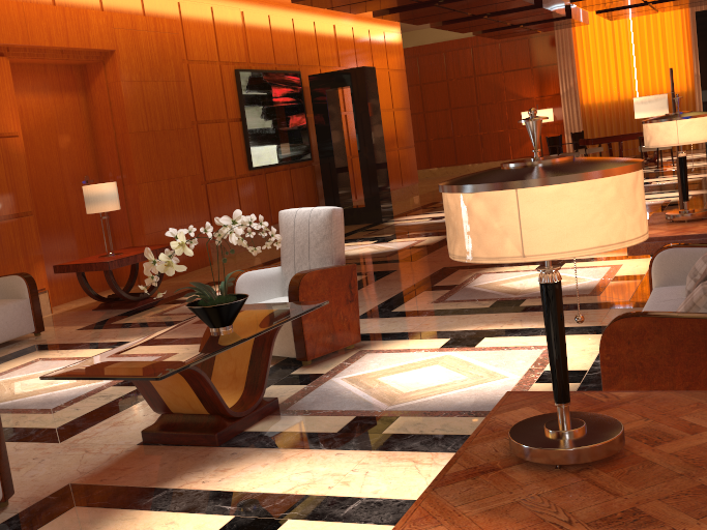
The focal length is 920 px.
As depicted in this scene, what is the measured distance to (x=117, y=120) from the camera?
10635mm

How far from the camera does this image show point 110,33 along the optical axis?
34.1 ft

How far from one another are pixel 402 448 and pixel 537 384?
3.45 ft

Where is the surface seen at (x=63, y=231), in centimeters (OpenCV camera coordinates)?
(-324, -38, 1027)

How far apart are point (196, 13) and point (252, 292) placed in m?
7.12

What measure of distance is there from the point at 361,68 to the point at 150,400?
1053 centimetres

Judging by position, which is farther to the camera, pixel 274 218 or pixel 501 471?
pixel 274 218

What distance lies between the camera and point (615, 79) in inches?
944

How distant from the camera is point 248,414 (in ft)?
15.5

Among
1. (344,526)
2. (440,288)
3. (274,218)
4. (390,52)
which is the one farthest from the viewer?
(390,52)

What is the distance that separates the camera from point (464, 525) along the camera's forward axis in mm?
1846

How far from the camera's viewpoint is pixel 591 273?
7834mm

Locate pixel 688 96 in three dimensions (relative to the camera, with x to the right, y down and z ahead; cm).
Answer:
(852, -427, 2328)

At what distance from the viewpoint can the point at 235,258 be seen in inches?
490

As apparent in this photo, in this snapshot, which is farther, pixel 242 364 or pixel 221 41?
pixel 221 41

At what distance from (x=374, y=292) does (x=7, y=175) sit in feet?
12.6

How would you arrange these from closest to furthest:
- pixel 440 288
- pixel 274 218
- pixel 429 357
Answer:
pixel 429 357, pixel 440 288, pixel 274 218

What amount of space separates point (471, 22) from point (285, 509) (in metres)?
15.1

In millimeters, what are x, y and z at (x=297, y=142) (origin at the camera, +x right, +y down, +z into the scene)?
(-893, -1959, 14639)

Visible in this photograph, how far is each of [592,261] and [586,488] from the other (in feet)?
22.1

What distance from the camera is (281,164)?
1408 centimetres

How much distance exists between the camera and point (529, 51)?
2480 cm

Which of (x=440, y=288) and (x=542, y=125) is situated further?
(x=542, y=125)
